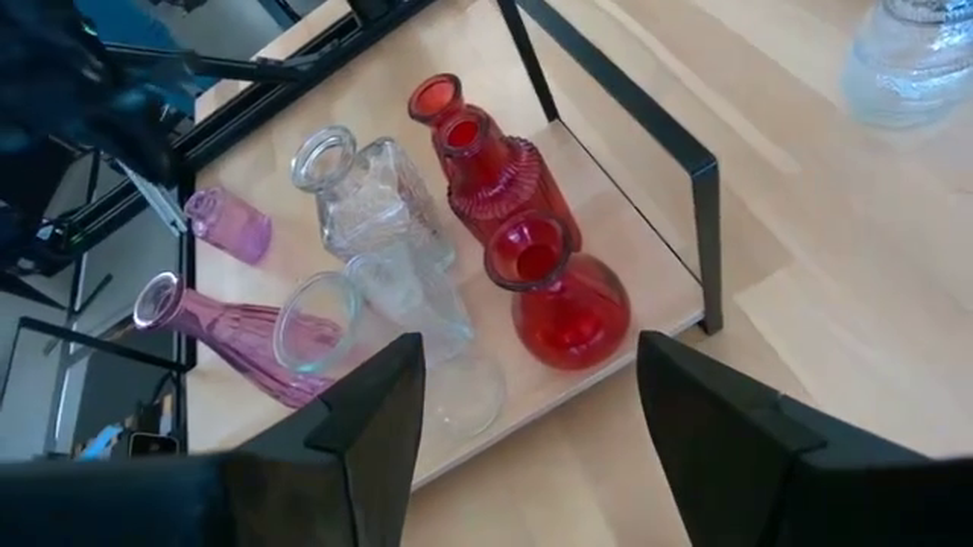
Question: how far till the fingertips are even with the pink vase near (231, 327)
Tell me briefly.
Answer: Roughly 17.2 centimetres.

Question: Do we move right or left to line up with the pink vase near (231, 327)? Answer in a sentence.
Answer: For the pink vase near (231, 327), it's left.

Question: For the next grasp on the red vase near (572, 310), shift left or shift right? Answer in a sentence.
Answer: For the red vase near (572, 310), it's right.

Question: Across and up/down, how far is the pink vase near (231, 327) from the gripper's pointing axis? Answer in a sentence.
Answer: Shift 16.4 centimetres left and 8.1 centimetres down.

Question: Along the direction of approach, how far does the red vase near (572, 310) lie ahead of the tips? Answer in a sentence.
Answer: It's 14.6 centimetres.

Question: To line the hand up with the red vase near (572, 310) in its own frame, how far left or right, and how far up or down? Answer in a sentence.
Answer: Shift 3.6 centimetres right and 5.7 centimetres down.

